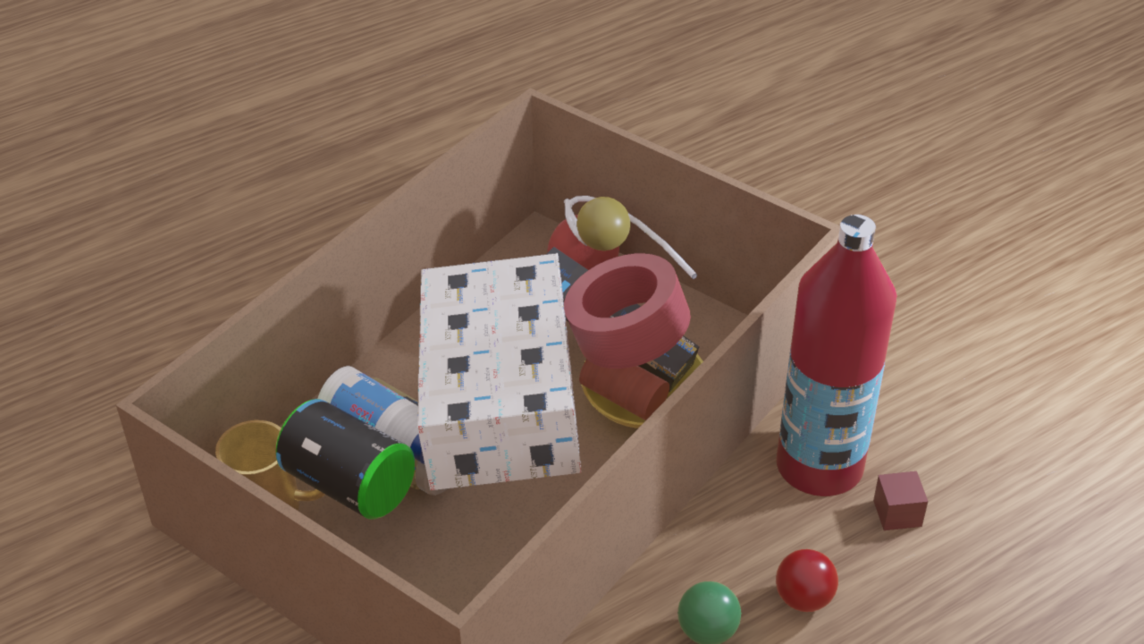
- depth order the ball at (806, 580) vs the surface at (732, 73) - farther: surface at (732, 73)
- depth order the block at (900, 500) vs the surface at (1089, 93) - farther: surface at (1089, 93)
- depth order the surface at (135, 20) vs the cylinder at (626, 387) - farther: surface at (135, 20)
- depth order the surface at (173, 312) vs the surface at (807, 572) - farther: surface at (173, 312)
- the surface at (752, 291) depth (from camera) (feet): 6
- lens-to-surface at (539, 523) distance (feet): 5
